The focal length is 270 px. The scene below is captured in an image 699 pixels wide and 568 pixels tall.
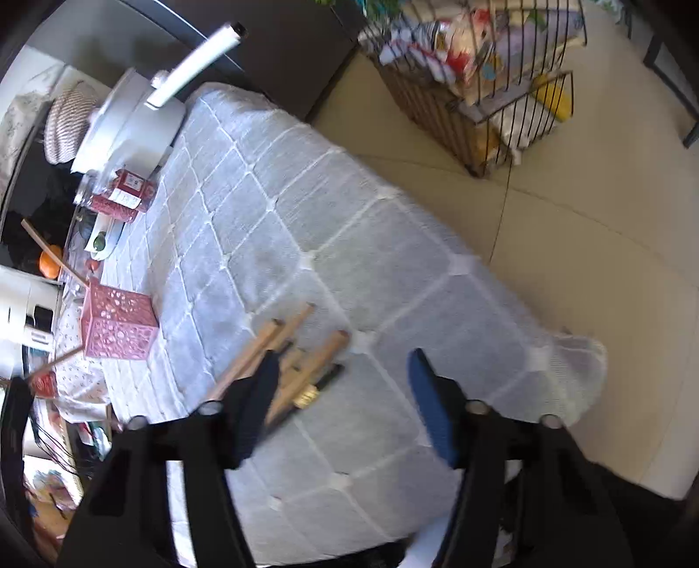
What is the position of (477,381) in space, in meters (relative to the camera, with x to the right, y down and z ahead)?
(0.073, 0.050, 0.128)

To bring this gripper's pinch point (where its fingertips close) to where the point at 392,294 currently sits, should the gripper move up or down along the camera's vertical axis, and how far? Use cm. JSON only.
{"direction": "up", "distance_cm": 3.3}

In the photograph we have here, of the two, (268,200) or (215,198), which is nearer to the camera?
(268,200)

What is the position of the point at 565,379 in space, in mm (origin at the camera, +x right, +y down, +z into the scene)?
(123, 50, 105)

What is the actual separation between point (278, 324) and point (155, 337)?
226 millimetres

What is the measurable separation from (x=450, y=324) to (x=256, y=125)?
300mm

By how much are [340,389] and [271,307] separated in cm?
8.1

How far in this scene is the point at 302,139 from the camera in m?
0.223

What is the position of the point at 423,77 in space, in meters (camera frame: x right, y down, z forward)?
(0.113, -0.305, 0.287)

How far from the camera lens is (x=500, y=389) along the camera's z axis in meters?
0.121

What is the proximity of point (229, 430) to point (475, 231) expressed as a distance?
497mm

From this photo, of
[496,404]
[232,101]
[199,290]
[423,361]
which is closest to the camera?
[423,361]

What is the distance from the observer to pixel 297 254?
19.6cm

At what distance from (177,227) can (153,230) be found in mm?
93

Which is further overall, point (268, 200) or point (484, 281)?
point (268, 200)

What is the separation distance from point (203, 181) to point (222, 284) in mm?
162

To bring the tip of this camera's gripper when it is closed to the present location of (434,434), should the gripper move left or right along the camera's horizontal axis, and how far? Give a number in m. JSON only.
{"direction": "right", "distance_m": 0.028}

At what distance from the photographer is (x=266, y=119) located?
0.262 m

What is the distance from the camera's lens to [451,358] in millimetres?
137

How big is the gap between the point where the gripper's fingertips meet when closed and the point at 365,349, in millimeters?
32

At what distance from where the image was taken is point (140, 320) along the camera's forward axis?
268 millimetres

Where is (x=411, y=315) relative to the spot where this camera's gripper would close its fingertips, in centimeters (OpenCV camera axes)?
(3.7, -2.2, 2.1)

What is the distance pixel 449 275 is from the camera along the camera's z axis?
145mm

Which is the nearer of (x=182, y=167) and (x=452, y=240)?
(x=452, y=240)

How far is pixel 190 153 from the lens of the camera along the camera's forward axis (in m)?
0.332

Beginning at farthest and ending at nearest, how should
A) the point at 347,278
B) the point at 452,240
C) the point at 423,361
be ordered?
the point at 347,278
the point at 452,240
the point at 423,361

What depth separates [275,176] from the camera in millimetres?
227
